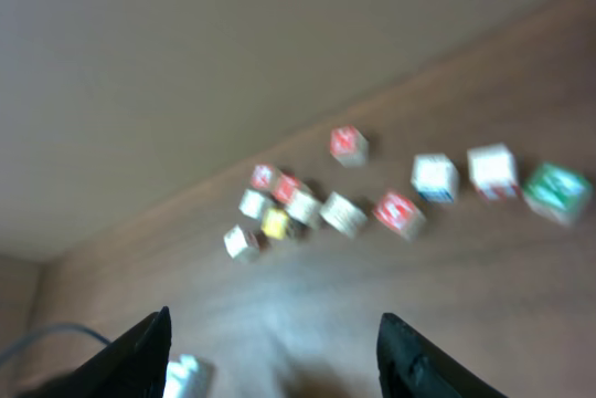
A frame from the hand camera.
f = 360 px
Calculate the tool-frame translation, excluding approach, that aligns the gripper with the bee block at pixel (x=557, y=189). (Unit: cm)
right 21.7 centimetres, then down 3.6 centimetres
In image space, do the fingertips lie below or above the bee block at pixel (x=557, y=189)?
below
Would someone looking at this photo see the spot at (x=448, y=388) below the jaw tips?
yes
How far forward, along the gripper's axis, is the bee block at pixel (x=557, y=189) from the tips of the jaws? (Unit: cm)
about 18.0 centimetres
